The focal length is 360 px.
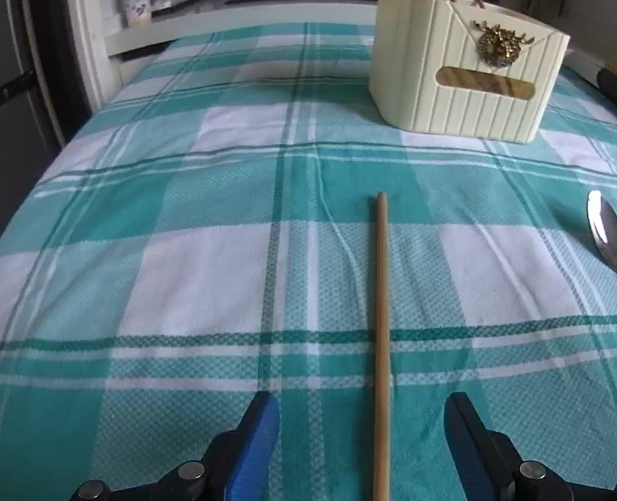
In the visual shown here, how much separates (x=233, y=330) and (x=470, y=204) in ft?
0.573

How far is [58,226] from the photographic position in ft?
0.770

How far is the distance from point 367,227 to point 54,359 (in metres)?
0.197

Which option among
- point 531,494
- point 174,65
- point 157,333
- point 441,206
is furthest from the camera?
point 174,65

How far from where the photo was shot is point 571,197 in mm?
246

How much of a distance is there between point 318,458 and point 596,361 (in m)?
0.153

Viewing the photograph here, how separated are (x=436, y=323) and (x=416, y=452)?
0.065 metres

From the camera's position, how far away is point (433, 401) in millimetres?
137

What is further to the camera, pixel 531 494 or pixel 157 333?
pixel 157 333

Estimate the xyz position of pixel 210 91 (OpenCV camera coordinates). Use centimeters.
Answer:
(-11.8, -18.8, 38.6)

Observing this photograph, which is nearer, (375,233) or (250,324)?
(250,324)

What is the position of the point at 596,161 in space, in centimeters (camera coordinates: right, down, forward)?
(31.1, -11.6, 30.2)

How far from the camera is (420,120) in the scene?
29.3 centimetres

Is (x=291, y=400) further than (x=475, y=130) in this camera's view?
No

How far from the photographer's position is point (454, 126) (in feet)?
0.968

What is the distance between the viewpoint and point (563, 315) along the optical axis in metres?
0.163

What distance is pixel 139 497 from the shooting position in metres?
0.063

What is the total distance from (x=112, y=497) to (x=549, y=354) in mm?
192

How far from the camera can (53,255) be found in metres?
0.213

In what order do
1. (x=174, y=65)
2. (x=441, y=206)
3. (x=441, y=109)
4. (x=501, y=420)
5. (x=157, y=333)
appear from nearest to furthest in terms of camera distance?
(x=501, y=420) < (x=157, y=333) < (x=441, y=206) < (x=441, y=109) < (x=174, y=65)

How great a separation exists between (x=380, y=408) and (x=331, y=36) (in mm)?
630

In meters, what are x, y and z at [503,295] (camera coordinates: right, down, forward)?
(0.105, 0.022, 0.175)

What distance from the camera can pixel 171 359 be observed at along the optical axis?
0.156 meters
